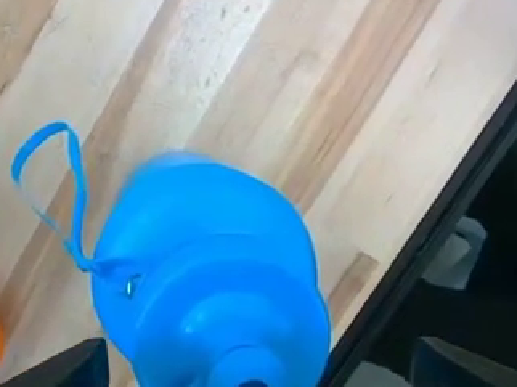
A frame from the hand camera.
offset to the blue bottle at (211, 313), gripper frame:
Left by 11 mm, up by 7 mm and forward by 5 mm
